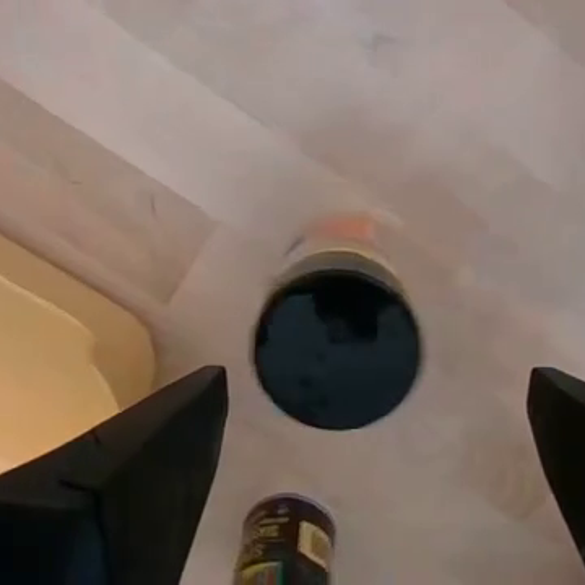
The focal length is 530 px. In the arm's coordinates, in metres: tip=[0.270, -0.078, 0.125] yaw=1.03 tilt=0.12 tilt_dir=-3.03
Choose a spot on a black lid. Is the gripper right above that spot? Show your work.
Black lid: at (337, 351)
Going straight down, the gripper lands at: (378, 343)
Error right in the image ≈ -0.010 m
Error up in the image ≈ -0.003 m
Image right, in the arm's axes = (cos(yaw), sin(yaw)) = (cos(1.03), sin(1.03)) = (0.515, 0.857)
Image up, in the arm's axes = (-sin(yaw), cos(yaw)) = (-0.857, 0.515)
Move = error right × image right + error up × image up = -0.010 × (0.515, 0.857) + (-0.003) × (-0.857, 0.515) = (-0.003, -0.010) m
New position = tip + move = (0.270, -0.078) + (-0.003, -0.010) = (0.267, -0.088) m
Distance to move = √((-0.003)² + (-0.010)²) = 0.010 m
Lined up (within 0.02 m)? 0.010 < 0.02, so yes
